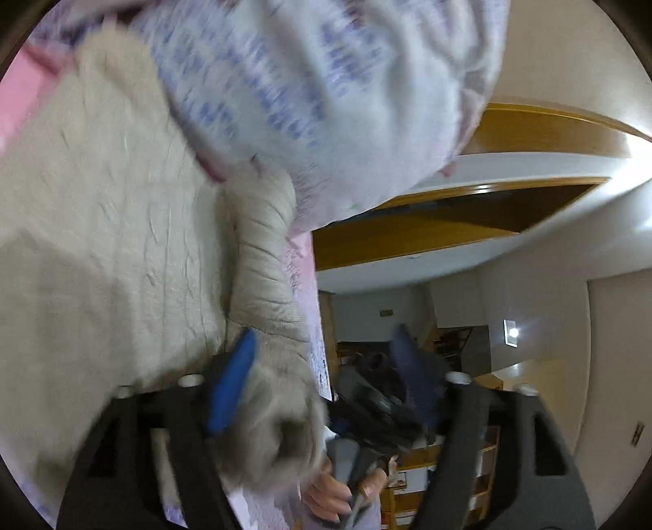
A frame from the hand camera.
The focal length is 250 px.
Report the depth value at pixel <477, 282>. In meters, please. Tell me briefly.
About 3.02 m from the camera.

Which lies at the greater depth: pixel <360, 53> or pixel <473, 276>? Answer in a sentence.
The more distant is pixel <473, 276>.

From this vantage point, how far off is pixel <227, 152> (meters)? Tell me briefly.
0.18 m.

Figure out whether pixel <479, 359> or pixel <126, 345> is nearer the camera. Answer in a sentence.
Pixel <126, 345> is the nearer one.

